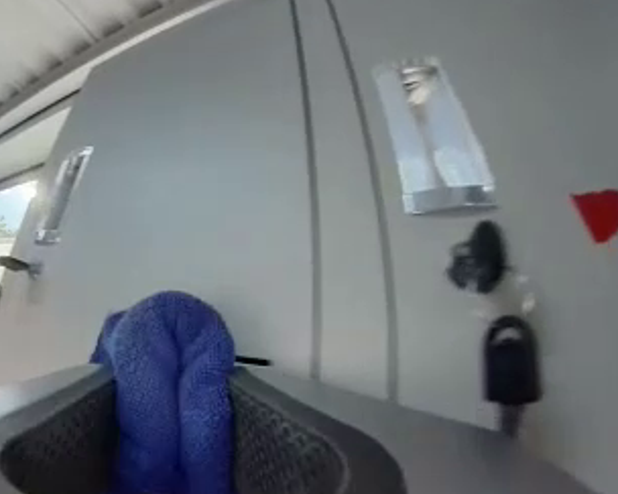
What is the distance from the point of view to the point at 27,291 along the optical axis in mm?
176

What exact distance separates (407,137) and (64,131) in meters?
0.345

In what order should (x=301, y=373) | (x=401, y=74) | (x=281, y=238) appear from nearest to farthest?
1. (x=301, y=373)
2. (x=281, y=238)
3. (x=401, y=74)

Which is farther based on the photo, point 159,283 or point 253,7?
point 253,7

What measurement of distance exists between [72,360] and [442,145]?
244mm

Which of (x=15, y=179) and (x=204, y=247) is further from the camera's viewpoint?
(x=15, y=179)

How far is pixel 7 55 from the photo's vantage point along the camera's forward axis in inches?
38.14

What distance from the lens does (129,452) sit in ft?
0.240

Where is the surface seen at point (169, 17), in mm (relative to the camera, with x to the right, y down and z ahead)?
(-489, -954, 977)

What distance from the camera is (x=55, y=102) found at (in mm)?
1189

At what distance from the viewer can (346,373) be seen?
5.03 inches

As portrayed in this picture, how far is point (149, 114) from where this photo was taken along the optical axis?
8.78 inches

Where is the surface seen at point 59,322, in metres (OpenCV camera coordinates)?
(-0.163, 0.057, 0.160)

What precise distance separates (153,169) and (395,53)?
0.183 meters

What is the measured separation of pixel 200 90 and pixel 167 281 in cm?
15.9

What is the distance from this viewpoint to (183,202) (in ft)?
0.581

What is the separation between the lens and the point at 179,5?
3.263 ft

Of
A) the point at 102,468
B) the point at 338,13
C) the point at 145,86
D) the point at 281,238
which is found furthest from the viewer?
the point at 145,86

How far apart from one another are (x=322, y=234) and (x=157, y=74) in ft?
0.783

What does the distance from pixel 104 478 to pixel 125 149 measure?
0.231 m

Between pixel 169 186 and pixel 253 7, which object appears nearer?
pixel 169 186

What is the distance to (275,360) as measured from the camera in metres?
0.134

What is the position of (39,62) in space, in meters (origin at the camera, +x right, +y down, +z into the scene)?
(-1.415, -1.083, 1.088)
